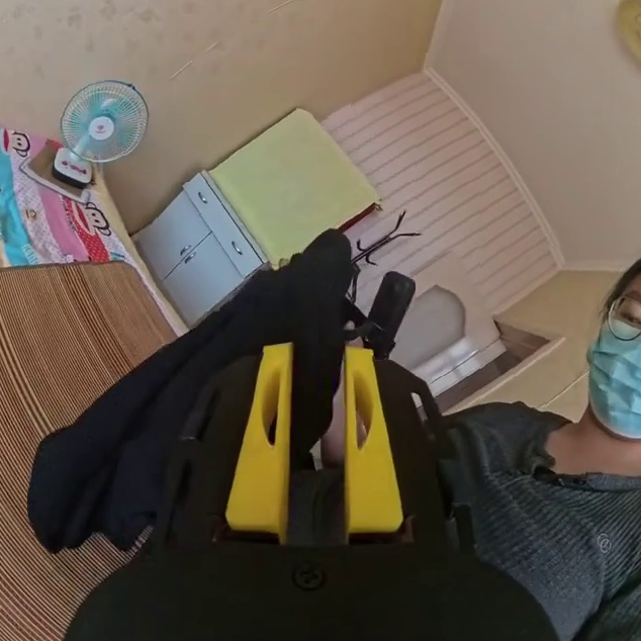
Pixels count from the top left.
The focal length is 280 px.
The spot at pixel (211,258): less than 7 m from camera?
Answer: Yes
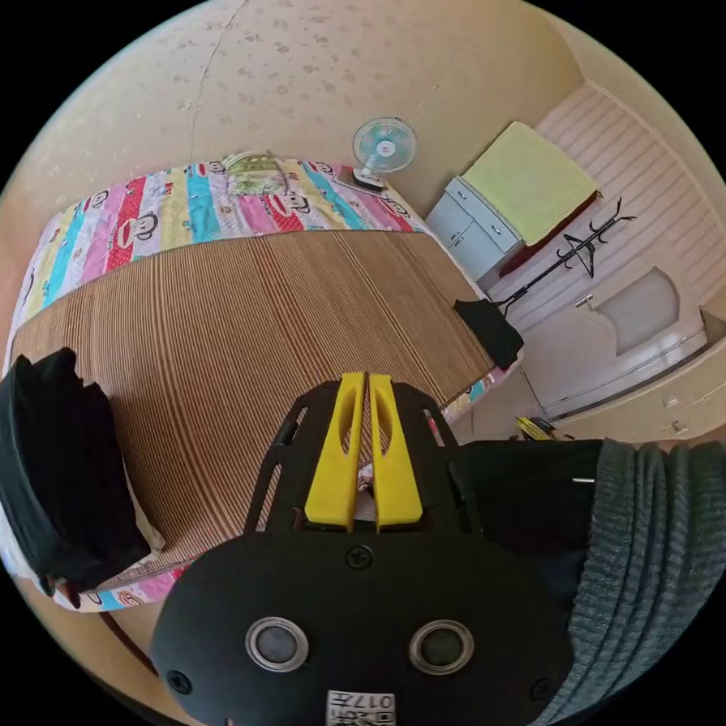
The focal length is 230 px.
The bed at (244,318): less than 2 m from camera?
Answer: Yes
